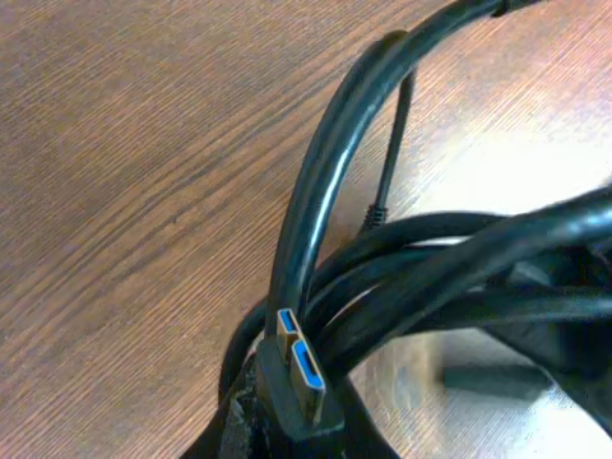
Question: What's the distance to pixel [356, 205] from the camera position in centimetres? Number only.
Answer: 24.3

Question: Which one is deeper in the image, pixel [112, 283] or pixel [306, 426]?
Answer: pixel [112, 283]

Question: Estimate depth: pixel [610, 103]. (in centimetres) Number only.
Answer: 30.0

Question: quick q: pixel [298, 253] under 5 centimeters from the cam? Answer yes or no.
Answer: no

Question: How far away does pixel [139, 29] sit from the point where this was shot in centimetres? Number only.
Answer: 22.8

